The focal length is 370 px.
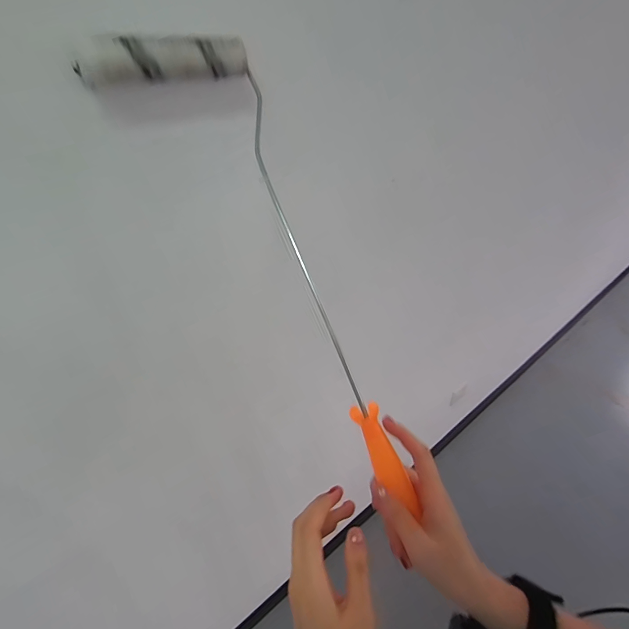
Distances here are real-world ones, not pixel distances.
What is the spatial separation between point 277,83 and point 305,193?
1.182 ft

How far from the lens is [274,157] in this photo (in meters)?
1.28

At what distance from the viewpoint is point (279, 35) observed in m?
1.00

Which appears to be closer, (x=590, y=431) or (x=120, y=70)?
(x=120, y=70)

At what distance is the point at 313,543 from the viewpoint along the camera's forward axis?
0.30 m

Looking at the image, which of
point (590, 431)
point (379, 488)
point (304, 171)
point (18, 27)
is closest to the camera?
point (379, 488)

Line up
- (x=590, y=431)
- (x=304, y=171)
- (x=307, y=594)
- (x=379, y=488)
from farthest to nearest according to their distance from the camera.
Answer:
(x=590, y=431), (x=304, y=171), (x=379, y=488), (x=307, y=594)

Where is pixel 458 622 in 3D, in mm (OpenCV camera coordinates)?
(132, 284, 337)

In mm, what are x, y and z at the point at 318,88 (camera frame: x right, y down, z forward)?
(15, -785, 1274)

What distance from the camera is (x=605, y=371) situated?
72.45 inches

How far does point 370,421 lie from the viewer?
342mm

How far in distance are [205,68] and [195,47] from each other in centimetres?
1.8

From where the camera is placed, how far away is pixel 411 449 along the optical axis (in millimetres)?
336

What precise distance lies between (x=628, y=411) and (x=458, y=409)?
1.00 meters

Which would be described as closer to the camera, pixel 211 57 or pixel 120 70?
pixel 120 70

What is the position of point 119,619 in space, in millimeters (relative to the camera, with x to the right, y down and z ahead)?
(-429, 671, 807)

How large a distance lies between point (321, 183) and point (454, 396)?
94.1 centimetres

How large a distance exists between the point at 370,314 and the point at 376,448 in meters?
1.14

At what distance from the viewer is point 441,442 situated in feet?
4.68

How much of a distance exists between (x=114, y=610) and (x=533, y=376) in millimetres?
1953

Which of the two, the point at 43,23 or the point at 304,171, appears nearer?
the point at 43,23

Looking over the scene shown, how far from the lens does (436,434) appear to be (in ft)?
4.63

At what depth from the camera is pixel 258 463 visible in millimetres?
762
